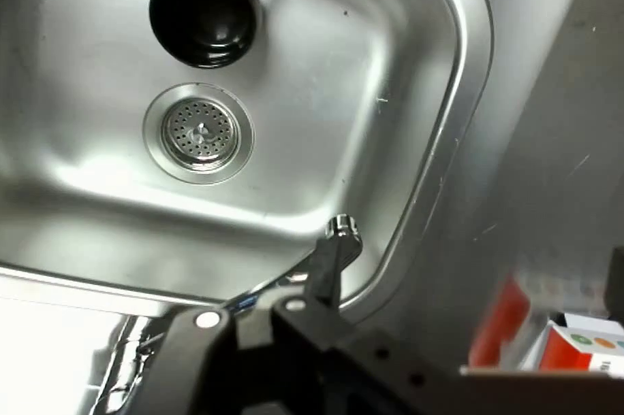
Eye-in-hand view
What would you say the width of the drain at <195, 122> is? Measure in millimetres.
117 mm
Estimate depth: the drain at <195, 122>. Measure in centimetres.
56 cm
